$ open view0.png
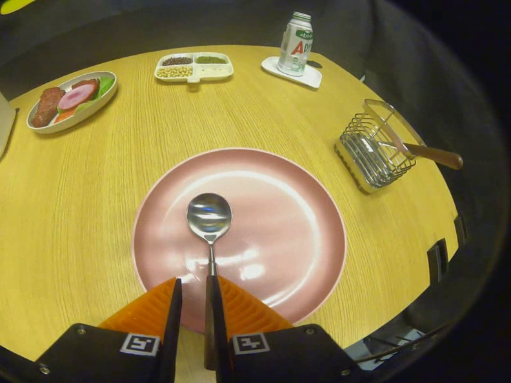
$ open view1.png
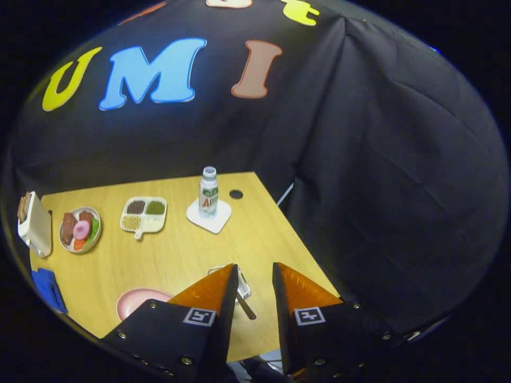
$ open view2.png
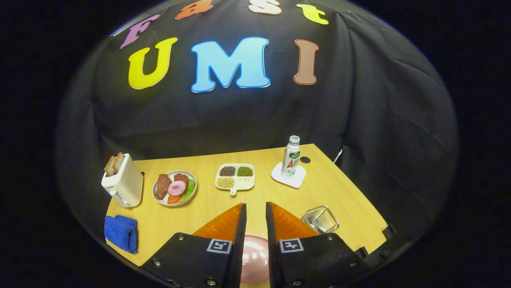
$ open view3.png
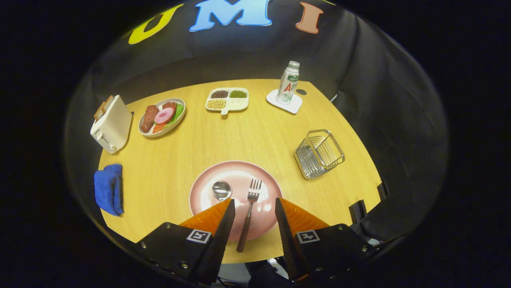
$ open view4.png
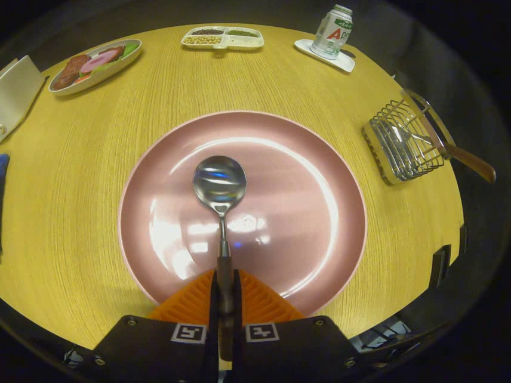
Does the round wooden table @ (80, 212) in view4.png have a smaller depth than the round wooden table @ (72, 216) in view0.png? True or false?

true

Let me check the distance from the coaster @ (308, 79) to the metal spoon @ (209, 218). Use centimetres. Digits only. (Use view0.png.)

47.3

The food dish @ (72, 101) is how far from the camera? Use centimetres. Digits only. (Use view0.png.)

23.3

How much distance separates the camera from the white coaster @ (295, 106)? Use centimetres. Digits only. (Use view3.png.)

49.4

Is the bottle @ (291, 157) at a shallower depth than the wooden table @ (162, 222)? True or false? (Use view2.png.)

false

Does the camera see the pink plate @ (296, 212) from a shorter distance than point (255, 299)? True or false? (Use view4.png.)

false

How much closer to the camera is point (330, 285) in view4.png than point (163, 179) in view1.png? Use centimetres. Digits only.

54.4

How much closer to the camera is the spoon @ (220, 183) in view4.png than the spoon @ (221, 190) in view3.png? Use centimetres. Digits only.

10.2

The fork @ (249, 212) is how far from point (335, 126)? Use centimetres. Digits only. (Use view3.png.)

47.6

